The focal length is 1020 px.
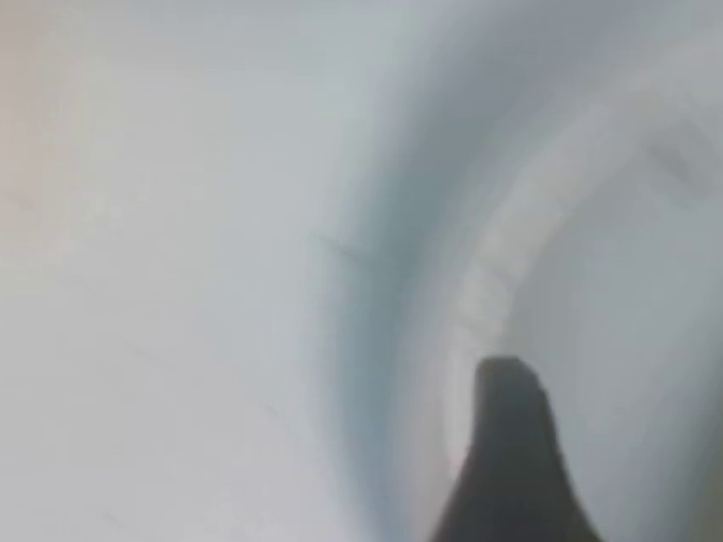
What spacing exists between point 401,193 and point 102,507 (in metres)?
0.11

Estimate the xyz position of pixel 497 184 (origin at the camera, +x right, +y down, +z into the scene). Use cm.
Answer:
(3.0, -1.9, 22.6)

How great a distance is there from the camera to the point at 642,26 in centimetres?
22.0

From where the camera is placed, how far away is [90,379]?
0.25 metres

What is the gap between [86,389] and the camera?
24.6 cm

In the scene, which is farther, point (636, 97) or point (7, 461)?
point (7, 461)

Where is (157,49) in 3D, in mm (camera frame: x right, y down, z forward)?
(-46, -50, 232)

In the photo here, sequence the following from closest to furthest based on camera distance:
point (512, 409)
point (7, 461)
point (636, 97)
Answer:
1. point (512, 409)
2. point (636, 97)
3. point (7, 461)

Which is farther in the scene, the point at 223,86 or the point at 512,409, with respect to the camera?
the point at 223,86

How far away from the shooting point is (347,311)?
9.24 inches

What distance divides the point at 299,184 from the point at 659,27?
0.280 ft

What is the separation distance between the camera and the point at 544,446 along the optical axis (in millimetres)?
94

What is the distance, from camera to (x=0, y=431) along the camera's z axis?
0.824ft

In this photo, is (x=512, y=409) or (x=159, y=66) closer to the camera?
(x=512, y=409)

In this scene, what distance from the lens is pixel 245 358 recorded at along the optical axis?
240 mm

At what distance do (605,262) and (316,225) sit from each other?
6.5 centimetres

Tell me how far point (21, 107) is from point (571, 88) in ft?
0.41

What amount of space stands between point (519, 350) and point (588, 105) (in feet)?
0.19

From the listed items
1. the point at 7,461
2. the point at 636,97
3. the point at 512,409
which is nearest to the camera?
the point at 512,409

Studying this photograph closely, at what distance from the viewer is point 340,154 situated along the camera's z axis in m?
0.23

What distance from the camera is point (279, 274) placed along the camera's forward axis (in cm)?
23.5

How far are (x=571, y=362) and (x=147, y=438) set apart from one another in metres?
0.10

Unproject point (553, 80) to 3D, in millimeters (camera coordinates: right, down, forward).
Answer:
(42, -42, 222)
